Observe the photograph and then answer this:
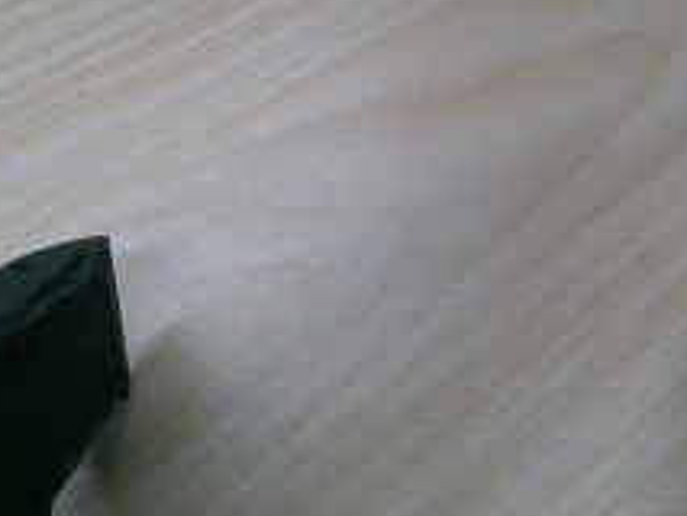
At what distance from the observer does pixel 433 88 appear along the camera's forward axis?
0.117 m

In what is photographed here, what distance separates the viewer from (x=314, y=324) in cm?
10.2

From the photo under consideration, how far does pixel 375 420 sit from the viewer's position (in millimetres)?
96

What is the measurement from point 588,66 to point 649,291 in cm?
4.2

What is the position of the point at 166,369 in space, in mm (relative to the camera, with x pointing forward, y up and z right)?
(102, -16, -25)

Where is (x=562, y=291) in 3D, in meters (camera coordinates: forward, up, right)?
(0.101, -0.005, 0.032)

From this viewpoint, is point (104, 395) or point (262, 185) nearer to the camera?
point (104, 395)

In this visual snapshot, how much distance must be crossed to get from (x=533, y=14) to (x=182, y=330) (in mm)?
81

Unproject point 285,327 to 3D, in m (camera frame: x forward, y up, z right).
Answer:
(0.103, -0.010, -0.008)

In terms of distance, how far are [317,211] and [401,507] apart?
0.148ft

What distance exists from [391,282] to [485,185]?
0.072ft

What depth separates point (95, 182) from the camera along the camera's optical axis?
11.5cm

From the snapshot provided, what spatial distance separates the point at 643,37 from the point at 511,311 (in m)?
0.058

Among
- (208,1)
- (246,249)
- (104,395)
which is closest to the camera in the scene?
(104,395)

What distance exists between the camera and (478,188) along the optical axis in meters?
0.109

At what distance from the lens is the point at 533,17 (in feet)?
0.399

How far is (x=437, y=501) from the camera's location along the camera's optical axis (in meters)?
0.091

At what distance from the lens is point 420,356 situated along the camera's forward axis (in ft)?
0.325

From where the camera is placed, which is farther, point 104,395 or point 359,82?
point 359,82

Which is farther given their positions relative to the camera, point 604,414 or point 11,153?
point 11,153

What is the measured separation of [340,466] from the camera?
0.094 meters

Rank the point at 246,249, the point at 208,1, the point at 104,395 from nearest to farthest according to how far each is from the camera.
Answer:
the point at 104,395, the point at 246,249, the point at 208,1
